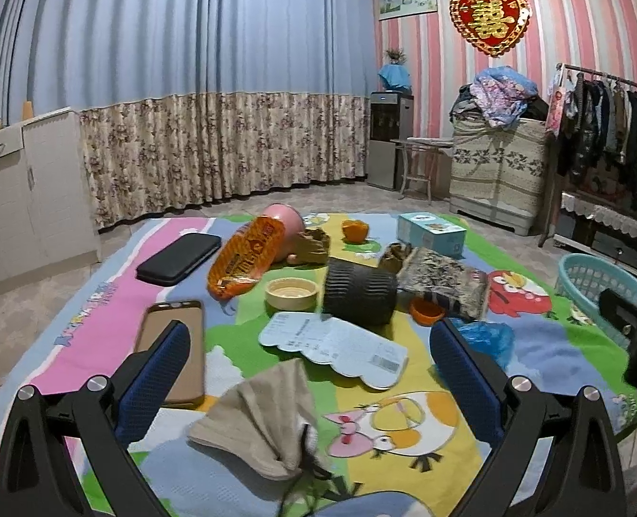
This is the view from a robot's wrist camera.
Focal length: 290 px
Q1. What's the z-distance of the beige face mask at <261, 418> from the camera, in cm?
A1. About 15.7 cm.

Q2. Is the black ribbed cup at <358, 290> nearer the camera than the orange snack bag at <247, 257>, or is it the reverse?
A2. The black ribbed cup.

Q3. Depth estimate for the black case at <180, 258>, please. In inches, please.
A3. About 16.0 in.

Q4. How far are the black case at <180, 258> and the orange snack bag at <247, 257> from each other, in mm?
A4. About 116 mm.

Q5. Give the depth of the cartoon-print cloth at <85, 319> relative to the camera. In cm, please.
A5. About 26.7 cm.

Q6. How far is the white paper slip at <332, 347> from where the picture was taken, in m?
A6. About 0.243 m.

